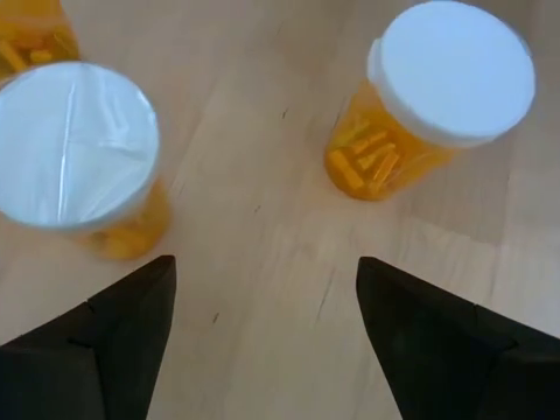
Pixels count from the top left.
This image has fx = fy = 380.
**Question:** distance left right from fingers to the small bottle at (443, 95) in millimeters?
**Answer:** Right 48 mm

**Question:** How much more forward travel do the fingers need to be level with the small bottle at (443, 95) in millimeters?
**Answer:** 12 mm

